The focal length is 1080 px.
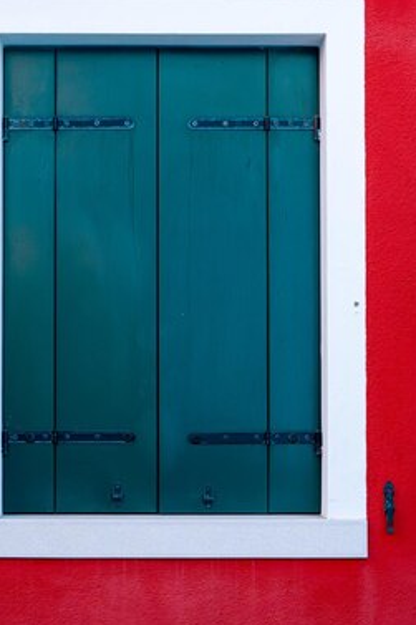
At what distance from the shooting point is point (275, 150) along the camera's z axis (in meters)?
3.87

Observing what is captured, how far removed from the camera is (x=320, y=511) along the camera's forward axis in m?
3.79

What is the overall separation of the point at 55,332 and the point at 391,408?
120cm

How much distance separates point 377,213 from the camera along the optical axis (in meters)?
3.77

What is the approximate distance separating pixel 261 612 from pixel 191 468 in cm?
55

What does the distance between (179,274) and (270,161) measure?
0.52m

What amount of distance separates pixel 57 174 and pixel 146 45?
56cm

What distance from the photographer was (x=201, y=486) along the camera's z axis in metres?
3.79

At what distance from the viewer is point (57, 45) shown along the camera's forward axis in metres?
3.85

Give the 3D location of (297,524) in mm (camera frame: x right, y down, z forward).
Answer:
(305, 724, 3668)

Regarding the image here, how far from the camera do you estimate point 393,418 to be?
3.73 m

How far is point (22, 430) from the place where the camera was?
12.4ft

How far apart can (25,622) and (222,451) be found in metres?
0.90

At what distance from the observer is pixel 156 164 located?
12.7 feet

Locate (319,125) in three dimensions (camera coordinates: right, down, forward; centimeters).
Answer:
(39, -66, 387)

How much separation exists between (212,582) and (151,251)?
3.86 feet

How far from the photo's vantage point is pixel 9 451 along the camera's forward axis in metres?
3.76

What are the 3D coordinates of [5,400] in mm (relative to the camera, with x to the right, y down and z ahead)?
(-716, 311, 3778)
